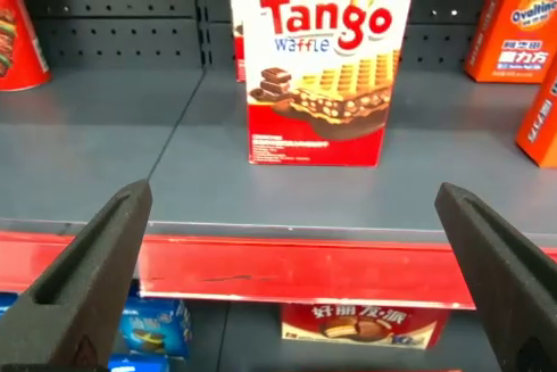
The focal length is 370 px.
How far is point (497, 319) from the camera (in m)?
0.090
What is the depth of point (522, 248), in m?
0.091
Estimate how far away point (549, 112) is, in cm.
26.7
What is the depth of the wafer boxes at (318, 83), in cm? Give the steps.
True size ~ 9.5 cm
Endpoints: (246, 83), (393, 83)
Size in pixels = 393 - 246 = 147 px
Distance from the camera = focal length * true size / size in pixels = 370 * 9.5 / 147 = 23.9 cm
